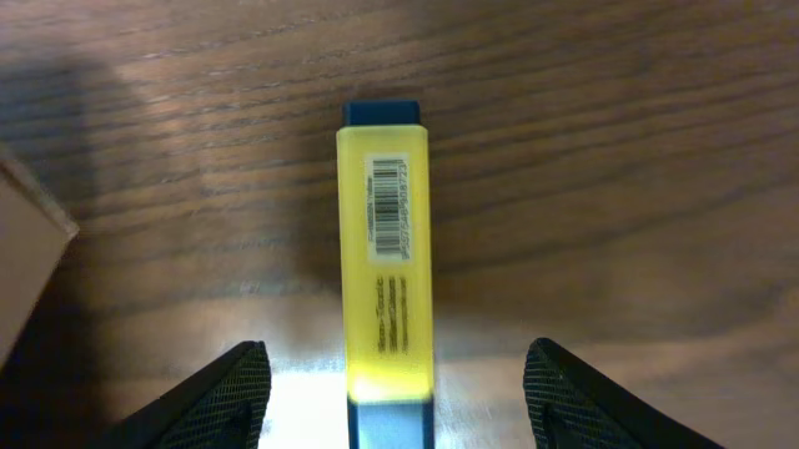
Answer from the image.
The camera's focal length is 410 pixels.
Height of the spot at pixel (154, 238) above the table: 0.00 m
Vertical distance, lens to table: 0.12 m
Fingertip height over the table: 0.03 m
